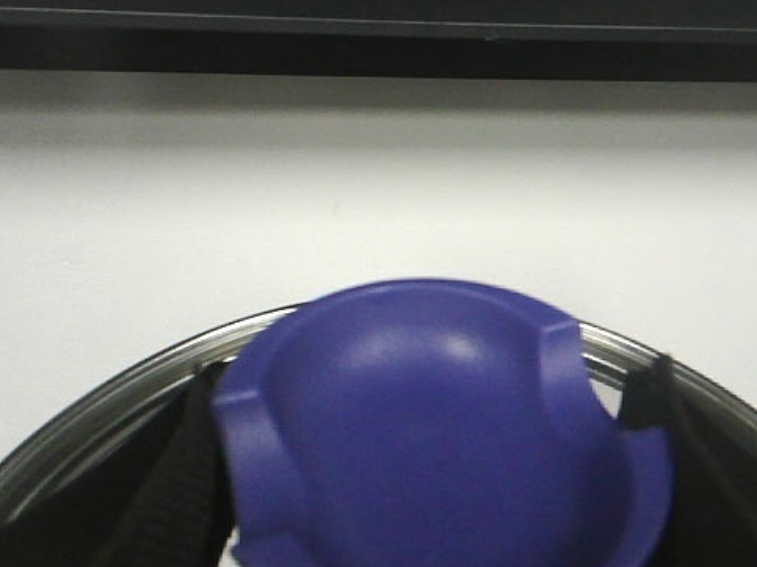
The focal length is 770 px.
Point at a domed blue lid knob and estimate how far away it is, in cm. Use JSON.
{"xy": [427, 455], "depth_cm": 10.8}
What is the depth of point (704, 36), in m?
0.325
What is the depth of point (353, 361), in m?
0.116
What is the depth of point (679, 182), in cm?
41.1
